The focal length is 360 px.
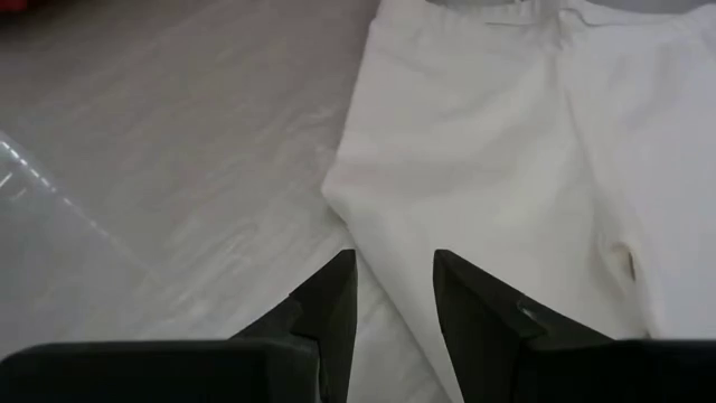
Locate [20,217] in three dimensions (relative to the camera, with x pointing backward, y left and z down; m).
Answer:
(-0.180, 0.171, 0.006)

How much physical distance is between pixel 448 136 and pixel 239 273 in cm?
13.8

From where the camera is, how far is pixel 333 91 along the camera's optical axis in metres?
0.23

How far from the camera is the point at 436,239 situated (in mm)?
184

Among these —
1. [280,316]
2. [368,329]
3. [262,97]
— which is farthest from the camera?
[262,97]

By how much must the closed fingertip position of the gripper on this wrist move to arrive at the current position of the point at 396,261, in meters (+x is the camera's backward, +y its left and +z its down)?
(-0.066, -0.007, 0.008)

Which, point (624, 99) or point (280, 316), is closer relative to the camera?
point (280, 316)

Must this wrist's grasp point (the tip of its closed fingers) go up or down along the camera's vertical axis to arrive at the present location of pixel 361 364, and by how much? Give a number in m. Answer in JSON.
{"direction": "down", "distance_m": 0.050}

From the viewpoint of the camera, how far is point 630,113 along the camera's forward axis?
235 millimetres

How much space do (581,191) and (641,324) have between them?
0.07m

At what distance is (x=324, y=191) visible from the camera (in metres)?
0.19

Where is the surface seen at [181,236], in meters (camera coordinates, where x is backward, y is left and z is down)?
(-0.182, 0.090, 0.016)

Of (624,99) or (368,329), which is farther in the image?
(624,99)

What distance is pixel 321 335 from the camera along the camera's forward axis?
0.197 feet

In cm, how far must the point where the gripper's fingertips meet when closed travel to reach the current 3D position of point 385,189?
9.0

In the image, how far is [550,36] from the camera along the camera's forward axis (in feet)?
0.87

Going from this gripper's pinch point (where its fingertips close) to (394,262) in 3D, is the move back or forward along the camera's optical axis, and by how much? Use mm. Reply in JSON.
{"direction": "forward", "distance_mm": 66}

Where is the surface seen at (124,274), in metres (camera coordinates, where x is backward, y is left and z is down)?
(-0.170, 0.112, 0.033)

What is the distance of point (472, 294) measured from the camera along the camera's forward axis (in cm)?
7.6

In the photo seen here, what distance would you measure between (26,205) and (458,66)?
0.26 metres

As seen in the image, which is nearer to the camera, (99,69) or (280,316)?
(280,316)

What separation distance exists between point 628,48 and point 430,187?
20.2cm

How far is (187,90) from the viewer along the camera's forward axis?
23.0 centimetres

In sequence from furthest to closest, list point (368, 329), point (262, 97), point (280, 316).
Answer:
point (262, 97) > point (368, 329) > point (280, 316)

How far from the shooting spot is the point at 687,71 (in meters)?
0.25

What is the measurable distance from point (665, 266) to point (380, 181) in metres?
0.15

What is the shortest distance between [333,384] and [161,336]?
122 mm
